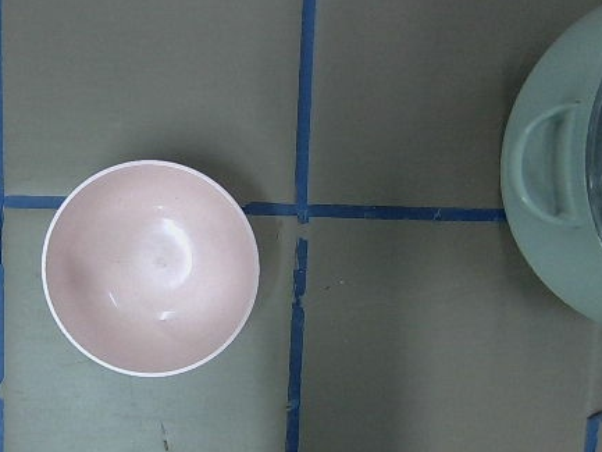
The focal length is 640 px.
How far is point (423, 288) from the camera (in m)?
0.506
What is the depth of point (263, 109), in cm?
49.5
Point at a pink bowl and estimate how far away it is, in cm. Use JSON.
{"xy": [150, 251], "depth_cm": 50.2}
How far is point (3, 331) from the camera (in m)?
0.519
